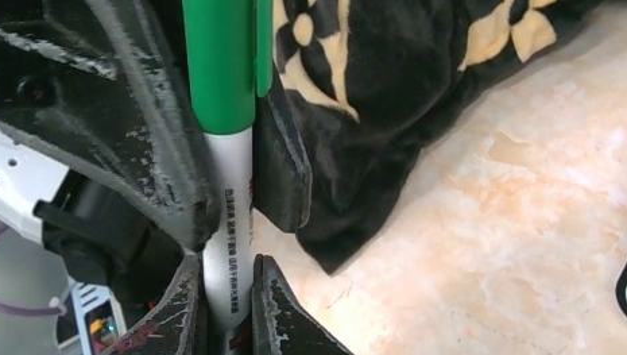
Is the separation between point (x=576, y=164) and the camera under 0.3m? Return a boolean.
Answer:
false
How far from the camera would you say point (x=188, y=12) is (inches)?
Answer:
3.5
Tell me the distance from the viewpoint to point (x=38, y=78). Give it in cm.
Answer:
13.1
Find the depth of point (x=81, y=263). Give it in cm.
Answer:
41.9
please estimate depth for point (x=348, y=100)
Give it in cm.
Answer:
46.4
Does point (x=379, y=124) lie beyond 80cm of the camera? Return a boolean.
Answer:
false
